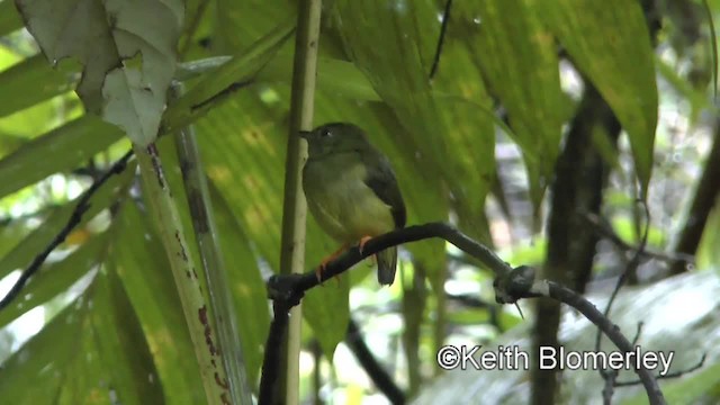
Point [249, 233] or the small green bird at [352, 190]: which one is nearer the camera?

small green bird at [352, 190]

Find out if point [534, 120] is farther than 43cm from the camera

yep

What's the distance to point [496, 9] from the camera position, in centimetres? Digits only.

90.6

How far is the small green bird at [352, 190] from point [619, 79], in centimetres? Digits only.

16.3

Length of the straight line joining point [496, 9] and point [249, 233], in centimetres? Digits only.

25.8

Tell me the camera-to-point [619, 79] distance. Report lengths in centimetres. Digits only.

85.8

